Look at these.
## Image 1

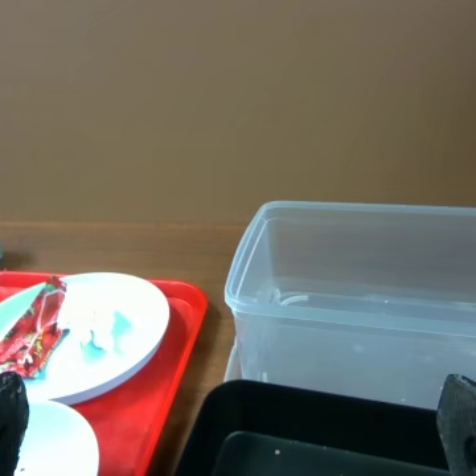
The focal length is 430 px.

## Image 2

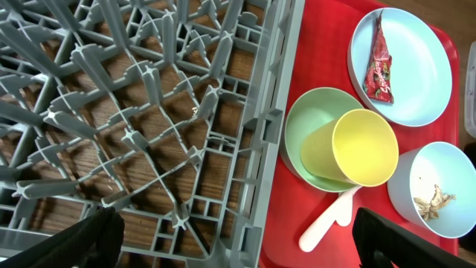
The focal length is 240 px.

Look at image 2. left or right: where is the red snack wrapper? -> right
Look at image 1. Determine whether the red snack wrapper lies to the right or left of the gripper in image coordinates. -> left
